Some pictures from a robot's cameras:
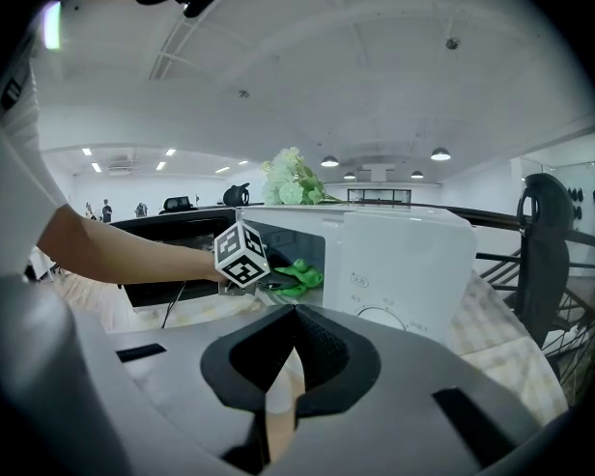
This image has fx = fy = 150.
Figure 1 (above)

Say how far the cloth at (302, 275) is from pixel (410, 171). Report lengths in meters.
approx. 7.21 m
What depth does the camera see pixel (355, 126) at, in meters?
approx. 3.56 m
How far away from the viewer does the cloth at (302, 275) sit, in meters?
approx. 0.34 m
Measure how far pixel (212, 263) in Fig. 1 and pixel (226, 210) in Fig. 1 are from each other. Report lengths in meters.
approx. 0.17 m
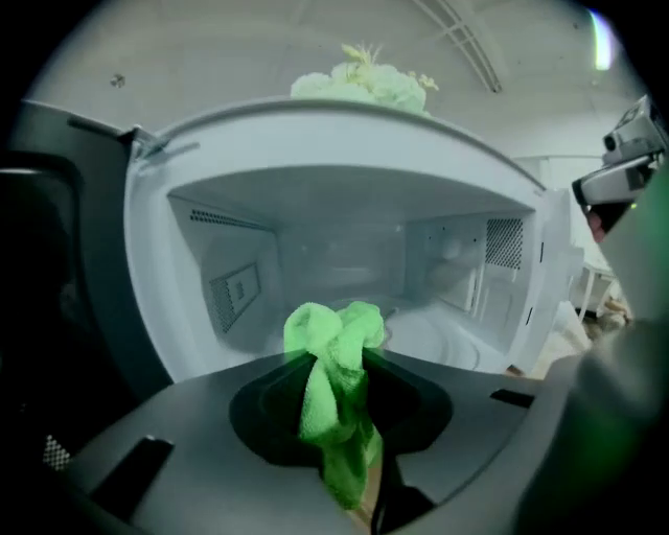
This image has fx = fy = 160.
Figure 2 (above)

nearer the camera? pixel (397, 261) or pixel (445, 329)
pixel (445, 329)
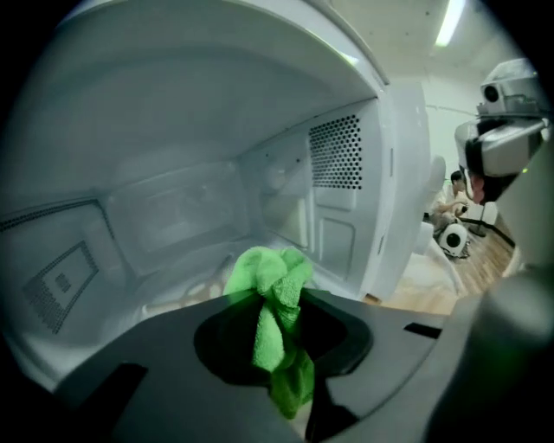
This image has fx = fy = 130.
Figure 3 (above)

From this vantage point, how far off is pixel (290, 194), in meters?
approx. 0.16 m
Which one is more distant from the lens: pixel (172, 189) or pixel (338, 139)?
pixel (172, 189)
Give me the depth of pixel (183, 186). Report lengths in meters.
approx. 0.22 m
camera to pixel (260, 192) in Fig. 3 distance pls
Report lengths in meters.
approx. 0.22 m
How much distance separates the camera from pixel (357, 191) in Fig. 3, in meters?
approx. 0.09 m
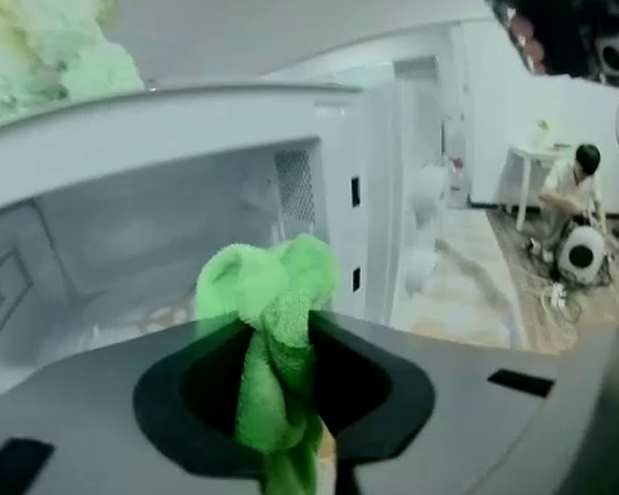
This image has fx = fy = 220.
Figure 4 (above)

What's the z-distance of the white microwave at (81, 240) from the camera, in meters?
approx. 0.24 m
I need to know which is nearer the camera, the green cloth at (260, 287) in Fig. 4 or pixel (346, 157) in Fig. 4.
the green cloth at (260, 287) in Fig. 4
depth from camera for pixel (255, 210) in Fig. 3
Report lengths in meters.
approx. 0.26 m
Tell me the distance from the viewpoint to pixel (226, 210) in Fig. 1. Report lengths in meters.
approx. 0.36 m
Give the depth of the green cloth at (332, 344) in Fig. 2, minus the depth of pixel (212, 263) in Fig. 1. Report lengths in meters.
-0.16 m
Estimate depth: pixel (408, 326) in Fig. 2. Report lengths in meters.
approx. 0.25 m
